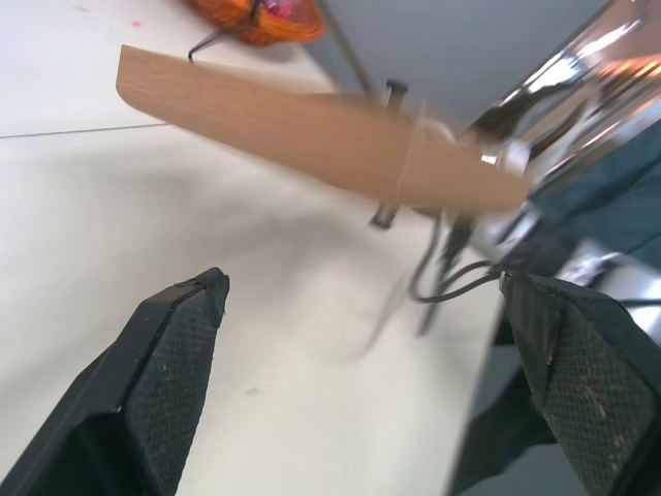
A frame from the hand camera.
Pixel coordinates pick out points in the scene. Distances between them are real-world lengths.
<question>distance from the spot at pixel 155,469 to the spot at pixel 127,365?</question>
<answer>0.7 in</answer>
<question>From where this photo was taken, how far away is the spot at pixel 155,469?
[A] 2.5 in
[B] 1.2 in</question>
<answer>A</answer>
<question>Please report the distance between the lens and the spot at pixel 622,371.
[A] 2.5 in
[B] 1.2 in</question>
<answer>A</answer>
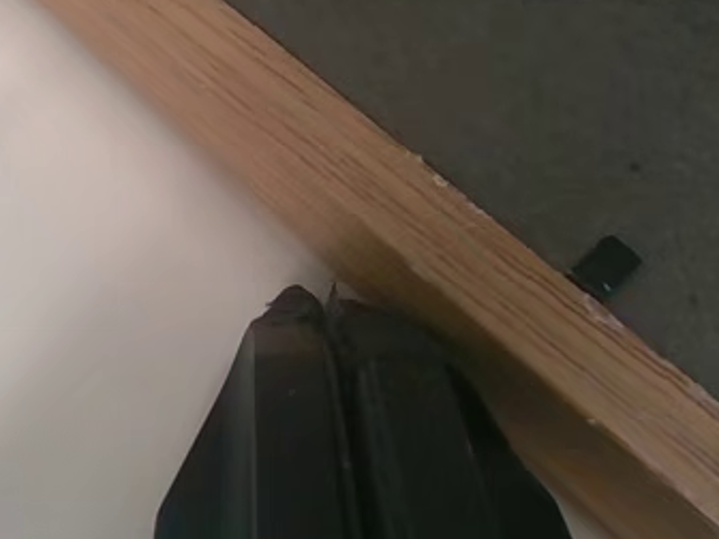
<question>distance from the spot at pixel 399,268 to the spot at pixel 118,306?
[A] 3.3 in
[B] 1.6 in
[C] 1.1 in
[D] 2.3 in</question>
<answer>B</answer>
<question>From where this photo was taken, how far away is the spot at pixel 399,268?
[A] 1.6 in
[B] 3.3 in
[C] 13.1 in
[D] 6.6 in</question>
<answer>B</answer>
<question>Please report the distance between the lens and the spot at pixel 236,304.
[A] 7.0 in
[B] 2.4 in
[C] 1.4 in
[D] 4.1 in</question>
<answer>D</answer>
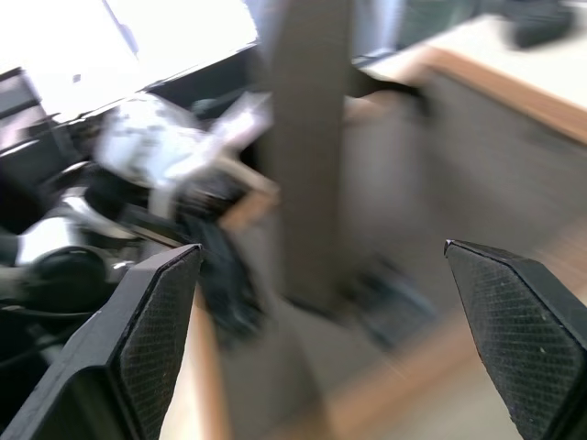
<question>distance from the spot at pixel 135,151 to the spot at pixel 19,298?
[A] 2.8 in
[B] 6.2 in</question>
<answer>B</answer>
<question>From where this photo was taken, how far away is the spot at pixel 135,151?
[A] 5.1 in
[B] 10.1 in</question>
<answer>B</answer>
<question>Please report the distance between the lens and the spot at pixel 129,150.
[A] 2.2 in
[B] 4.8 in
[C] 1.0 in
[D] 10.2 in</question>
<answer>D</answer>
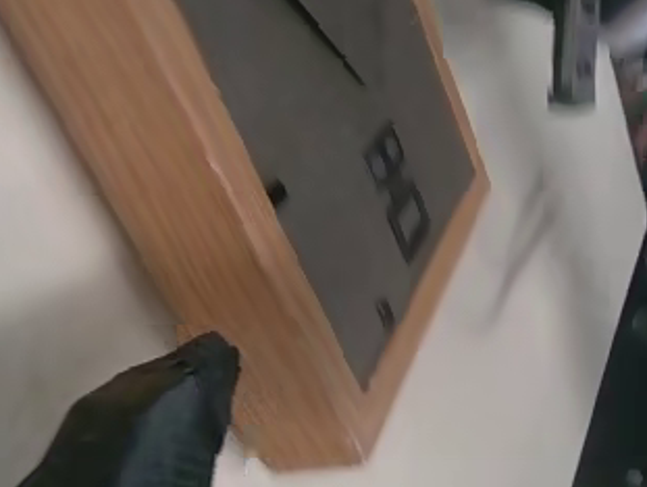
<question>distance from the spot at pixel 229,134 to the spot at pixel 371,234?
[A] 1.8 in
[B] 3.5 in</question>
<answer>A</answer>
<question>From where this photo was taken, how far away is the spot at pixel 63,254?
[A] 2.4 in
[B] 4.8 in</question>
<answer>B</answer>
<question>Please report the distance between the lens and the spot at pixel 367,221.
[A] 6.1 in
[B] 13.5 in</question>
<answer>A</answer>
